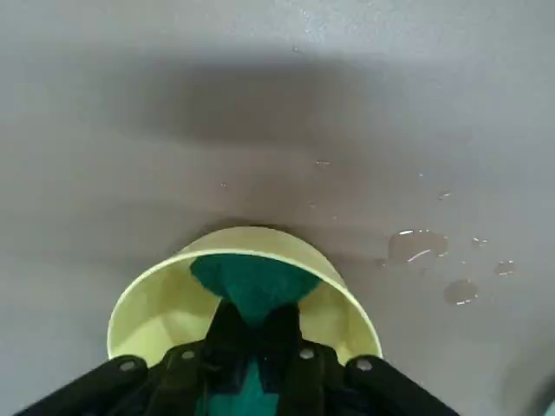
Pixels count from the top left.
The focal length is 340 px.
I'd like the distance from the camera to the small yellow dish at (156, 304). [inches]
Approx. 6.6 inches

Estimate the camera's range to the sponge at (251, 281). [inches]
Approx. 5.3 inches

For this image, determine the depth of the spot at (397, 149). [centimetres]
Approx. 15.1 centimetres

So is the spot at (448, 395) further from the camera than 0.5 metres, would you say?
No

